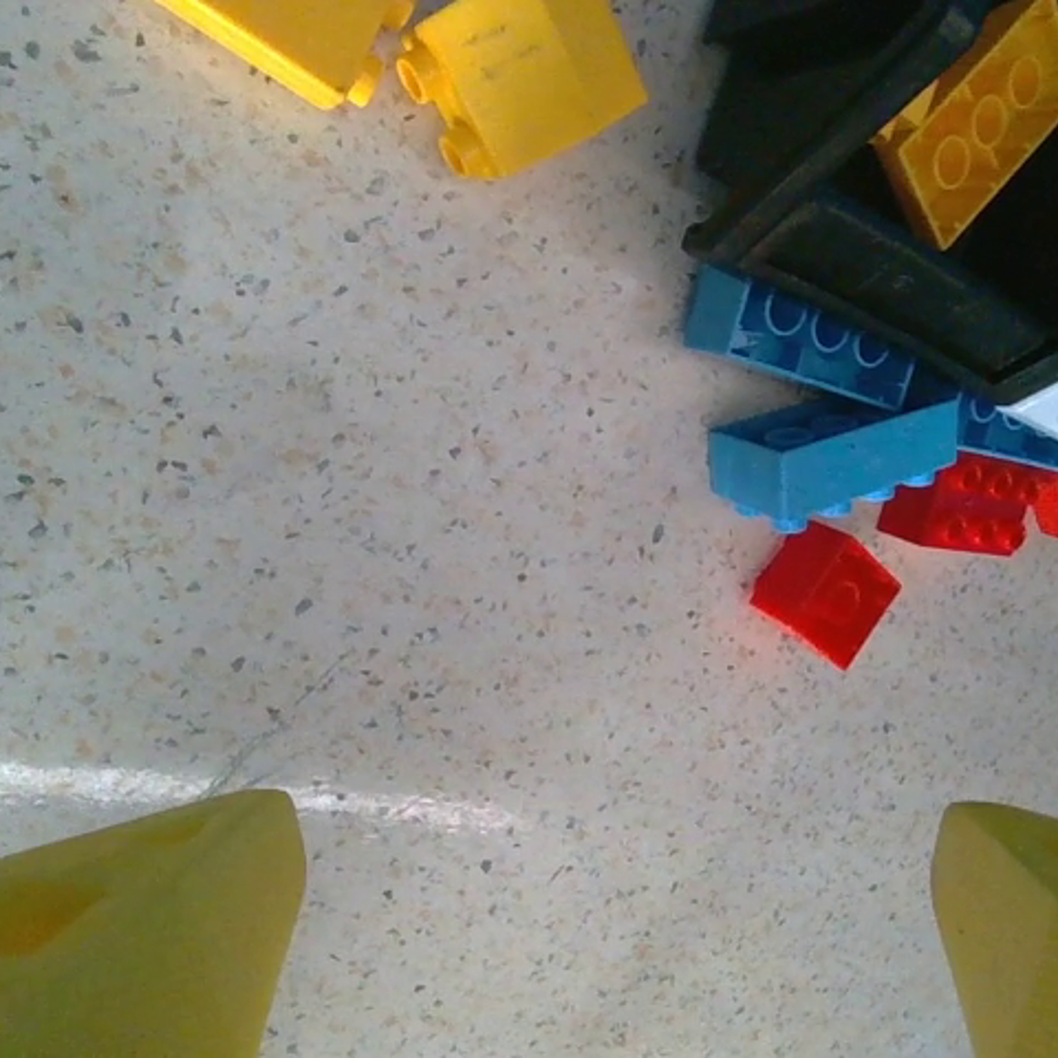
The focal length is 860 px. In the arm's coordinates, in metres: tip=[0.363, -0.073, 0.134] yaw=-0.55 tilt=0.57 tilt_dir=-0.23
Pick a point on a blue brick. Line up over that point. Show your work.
Blue brick: pixel (743, 320)
Spot straight below the gripper: (335, 541)
Gap right in the picture ≈ 0.099 m
Gap up in the picture ≈ 0.045 m
Picture right, in the arm's axes = (cos(yaw), sin(yaw)) = (cos(-0.55), sin(-0.55)) = (0.853, -0.523)
Picture up, in the arm's axes = (-sin(yaw), cos(yaw)) = (0.523, 0.853)
Move = gap right * picture right + gap up * picture up = 0.099 * (0.853, -0.523) + 0.045 * (0.523, 0.853) = (0.108, -0.013) m
New position = tip + move = (0.363, -0.073) + (0.108, -0.013) = (0.471, -0.086) m
Length of the move = sqrt(0.108^2 + (-0.013)^2) = 0.109 m
Lined up to begin with (within 0.02 m)? 0.109 >= 0.02, so no
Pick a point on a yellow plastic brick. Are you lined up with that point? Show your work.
Yellow plastic brick: pixel (527, 78)
Spot straight below the gripper: (335, 541)
Gap right in the picture ≈ 0.039 m
Gap up in the picture ≈ 0.094 m
Picture right, in the arm's axes = (cos(yaw), sin(yaw)) = (cos(-0.55), sin(-0.55)) = (0.853, -0.523)
Picture up, in the arm's axes = (-sin(yaw), cos(yaw)) = (0.523, 0.853)
Move = gap right * picture right + gap up * picture up = 0.039 * (0.853, -0.523) + 0.094 * (0.523, 0.853) = (0.082, 0.060) m
New position = tip + move = (0.363, -0.073) + (0.082, 0.060) = (0.445, -0.013) m
Length of the move = sqrt(0.082^2 + 0.060^2) = 0.102 m
Lined up (within 0.02 m)? 0.102 >= 0.02, so no
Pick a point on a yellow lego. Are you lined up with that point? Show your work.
Yellow lego: pixel (964, 137)
Spot straight below the gripper: (335, 541)
Gap right in the picture ≈ 0.161 m
Gap up in the picture ≈ 0.090 m
Picture right, in the arm's axes = (cos(yaw), sin(yaw)) = (cos(-0.55), sin(-0.55)) = (0.853, -0.523)
Picture up, in the arm's axes = (-sin(yaw), cos(yaw)) = (0.523, 0.853)
Move = gap right * picture right + gap up * picture up = 0.161 * (0.853, -0.523) + 0.090 * (0.523, 0.853) = (0.184, -0.007) m
New position = tip + move = (0.363, -0.073) + (0.184, -0.007) = (0.547, -0.080) m
Length of the move = sqrt(0.184^2 + (-0.007)^2) = 0.184 m
Lined up (within 0.02 m)? 0.184 >= 0.02, so no
